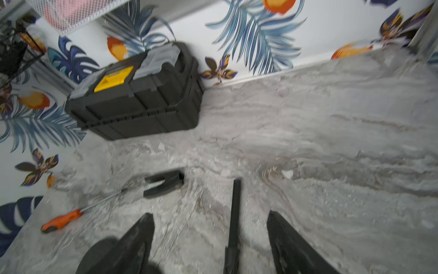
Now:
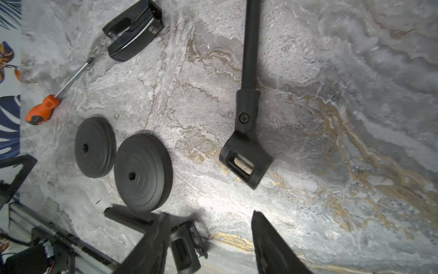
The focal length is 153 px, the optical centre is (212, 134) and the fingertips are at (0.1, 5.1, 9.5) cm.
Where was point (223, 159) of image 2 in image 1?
out of view
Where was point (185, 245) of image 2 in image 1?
out of view
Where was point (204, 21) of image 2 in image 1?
[209, 189]
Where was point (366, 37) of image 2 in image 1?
[293, 226]
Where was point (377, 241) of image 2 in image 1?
out of view
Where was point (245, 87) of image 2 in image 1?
[231, 245]
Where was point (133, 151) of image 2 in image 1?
out of view
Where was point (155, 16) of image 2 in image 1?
[180, 178]
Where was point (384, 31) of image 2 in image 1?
[300, 225]
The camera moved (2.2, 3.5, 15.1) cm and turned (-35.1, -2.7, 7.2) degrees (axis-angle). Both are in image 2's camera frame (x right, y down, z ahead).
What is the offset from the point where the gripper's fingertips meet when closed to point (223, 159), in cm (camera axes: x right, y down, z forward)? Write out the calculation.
Match in image 1: out of view, so can't triangulate
Estimated depth ≈ 15.9 cm
Right of the camera ≈ 1.2 cm
Down from the camera ≈ 2.4 cm
Offset = (right, down, depth) - fingertips = (1.2, 2.4, 15.9) - (0.1, 5.1, 9.5) = (1.1, -2.7, 6.4) cm
If I closed now, would that point be between the fingertips? no
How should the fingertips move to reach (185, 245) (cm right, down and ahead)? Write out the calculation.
Match in image 1: out of view, so can't triangulate
Estimated depth ≈ 18.5 cm
Right of the camera ≈ -3.3 cm
Down from the camera ≈ 12.5 cm
Offset = (right, down, depth) - fingertips = (-3.3, 12.5, 18.5) - (0.1, 5.1, 9.5) = (-3.4, 7.4, 9.0) cm
If I closed now, would that point be between the fingertips? no
